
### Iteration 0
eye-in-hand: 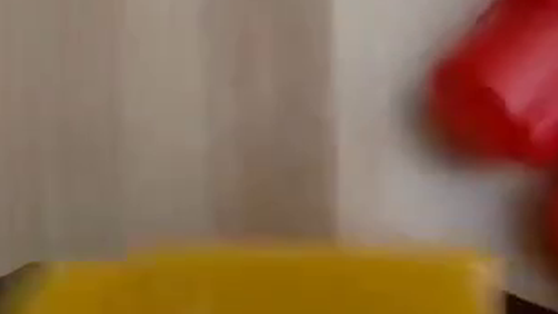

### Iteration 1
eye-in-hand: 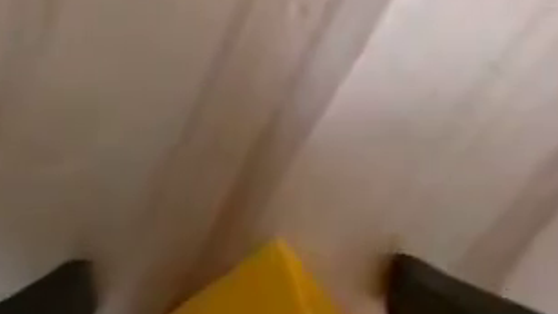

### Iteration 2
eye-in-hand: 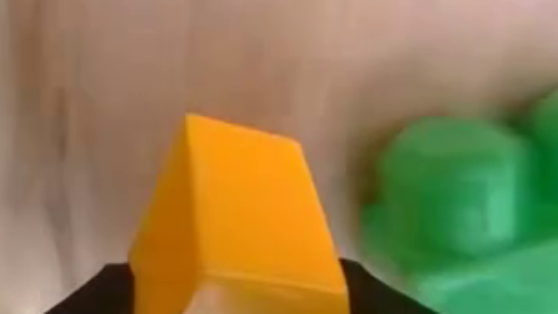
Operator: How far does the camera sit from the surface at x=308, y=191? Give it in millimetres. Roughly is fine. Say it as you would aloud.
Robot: Ninety-seven millimetres
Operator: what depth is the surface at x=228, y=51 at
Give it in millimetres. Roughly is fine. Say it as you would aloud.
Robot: One hundred fourteen millimetres
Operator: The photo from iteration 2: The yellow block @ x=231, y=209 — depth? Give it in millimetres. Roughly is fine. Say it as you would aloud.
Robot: Eighty-six millimetres
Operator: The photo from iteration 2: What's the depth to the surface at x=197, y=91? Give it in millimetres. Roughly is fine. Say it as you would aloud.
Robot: One hundred sixteen millimetres
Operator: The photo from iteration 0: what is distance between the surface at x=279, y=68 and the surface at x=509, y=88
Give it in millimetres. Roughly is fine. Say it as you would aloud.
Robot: Fifty-one millimetres
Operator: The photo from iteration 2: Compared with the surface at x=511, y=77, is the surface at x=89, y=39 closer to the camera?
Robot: Yes
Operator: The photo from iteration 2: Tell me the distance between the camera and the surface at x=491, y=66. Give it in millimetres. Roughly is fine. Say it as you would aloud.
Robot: One hundred thirty-one millimetres
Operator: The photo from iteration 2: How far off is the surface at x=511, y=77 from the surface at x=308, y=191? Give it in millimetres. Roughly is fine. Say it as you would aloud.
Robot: Sixty-one millimetres
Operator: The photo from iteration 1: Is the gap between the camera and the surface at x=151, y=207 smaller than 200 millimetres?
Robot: Yes
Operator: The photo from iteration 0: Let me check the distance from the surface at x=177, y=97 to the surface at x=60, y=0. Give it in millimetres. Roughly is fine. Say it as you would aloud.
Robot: Thirty-nine millimetres
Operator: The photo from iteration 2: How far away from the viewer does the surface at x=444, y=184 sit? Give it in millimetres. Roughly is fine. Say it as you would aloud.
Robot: One hundred ten millimetres
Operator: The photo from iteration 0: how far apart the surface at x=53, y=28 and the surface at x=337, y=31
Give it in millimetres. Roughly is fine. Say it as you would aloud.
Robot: Sixty-eight millimetres
